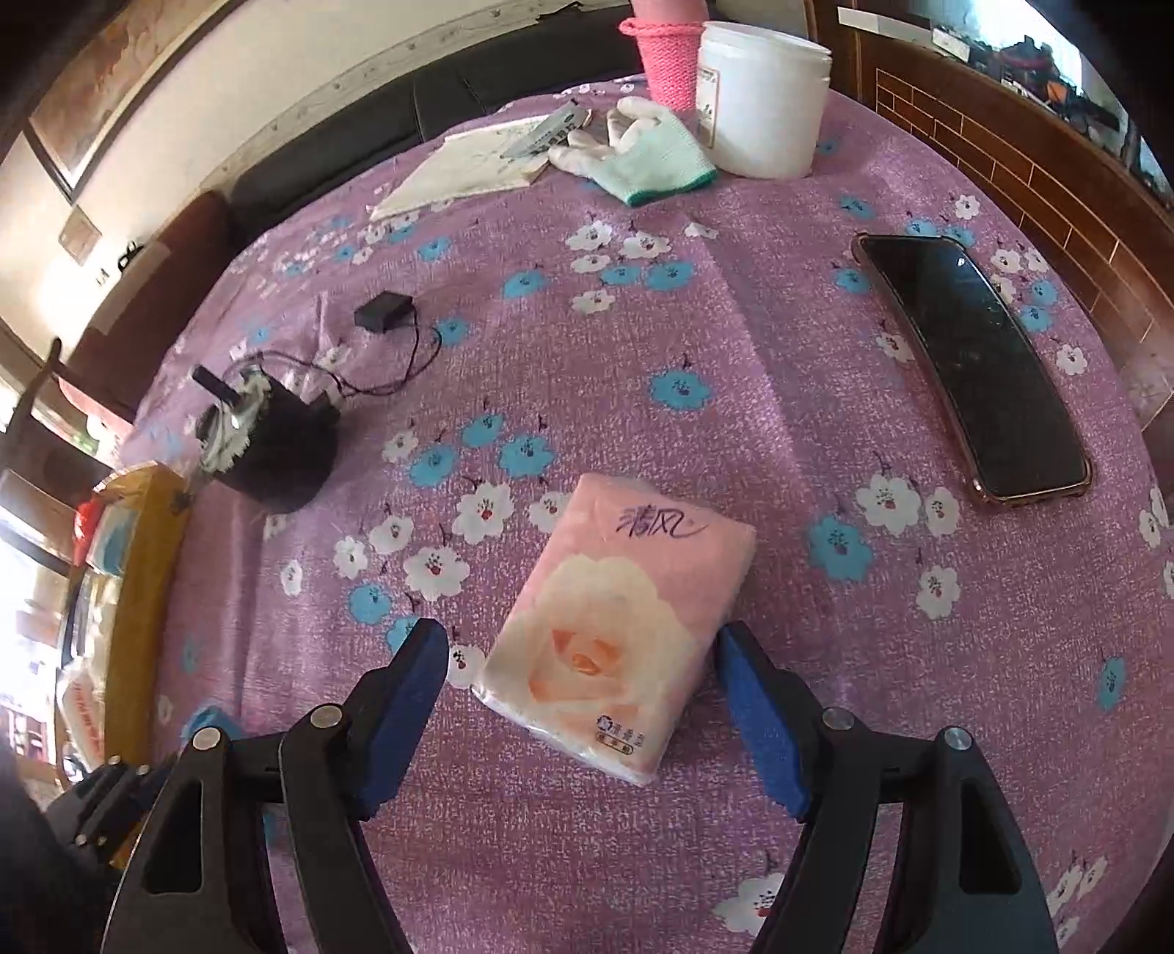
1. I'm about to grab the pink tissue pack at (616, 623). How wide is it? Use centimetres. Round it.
5 centimetres
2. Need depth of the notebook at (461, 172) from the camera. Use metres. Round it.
0.33 metres
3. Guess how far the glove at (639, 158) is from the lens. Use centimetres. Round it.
22 centimetres
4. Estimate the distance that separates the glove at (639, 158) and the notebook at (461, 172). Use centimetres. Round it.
21 centimetres
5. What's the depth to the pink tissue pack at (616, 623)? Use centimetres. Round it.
11 centimetres
